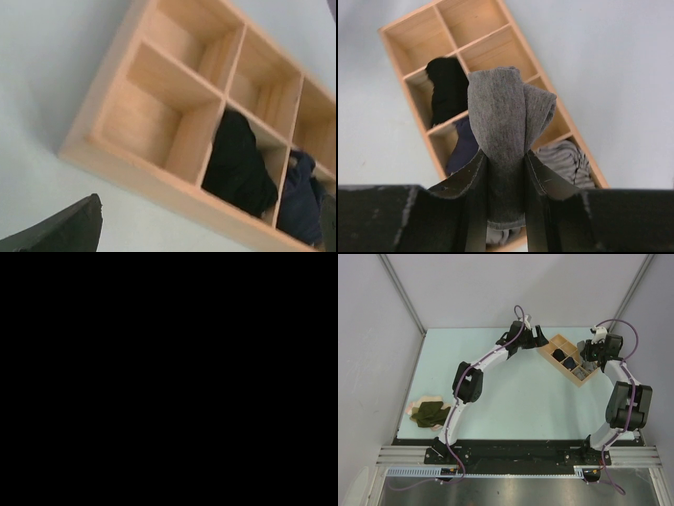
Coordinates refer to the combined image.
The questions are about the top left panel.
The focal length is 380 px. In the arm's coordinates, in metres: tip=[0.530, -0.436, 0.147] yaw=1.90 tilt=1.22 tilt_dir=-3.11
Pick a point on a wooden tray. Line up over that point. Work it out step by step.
Wooden tray: pixel (153, 185)
Spot straight below the gripper: (88, 221)
Gap right in the image: about 0.028 m
Gap up in the image: about 0.022 m
Image right, in the arm's axes = (cos(yaw), sin(yaw)) = (cos(1.90), sin(1.90)) = (-0.323, 0.946)
Image up, in the arm's axes = (-sin(yaw), cos(yaw)) = (-0.946, -0.323)
Move = gap right * image right + gap up * image up = 0.028 * (-0.323, 0.946) + 0.022 * (-0.946, -0.323) = (-0.030, 0.019) m
Target = tip + move = (0.530, -0.436) + (-0.030, 0.019) = (0.500, -0.417) m
Length of the move = sqrt((-0.030)^2 + 0.019^2) = 0.036 m
Lined up already (within 0.02 m)? 0.036 >= 0.02, so no
